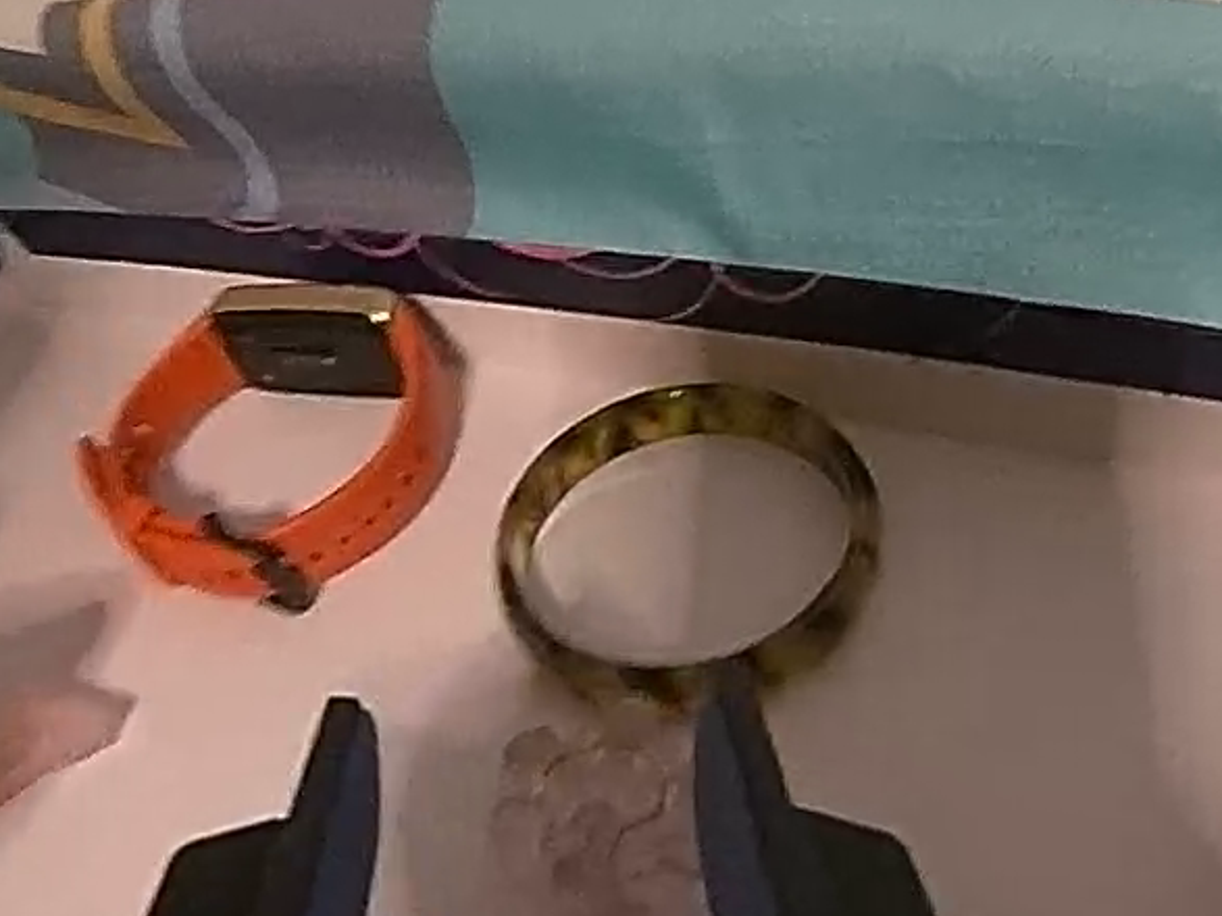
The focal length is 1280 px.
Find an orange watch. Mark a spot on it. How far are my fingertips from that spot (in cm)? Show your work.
Where the fingertips would meet: at (537, 766), depth ≈ 12.9 cm
Orange watch: at (271, 338), depth ≈ 24.7 cm
Forward = object depth - fingertip depth = 24.7 - 12.9 = 11.8 cm
Right of the fingertips ≈ -5.1 cm
Down from the fingertips ≈ -5.2 cm
Total distance = sqrt(forward^2 + right^2 + down^2) = sqrt(11.8^2 + (-5.1)^2 + (-5.2)^2) = 13.9 cm
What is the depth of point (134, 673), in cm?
21.9
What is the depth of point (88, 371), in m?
0.285
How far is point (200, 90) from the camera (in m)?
0.330
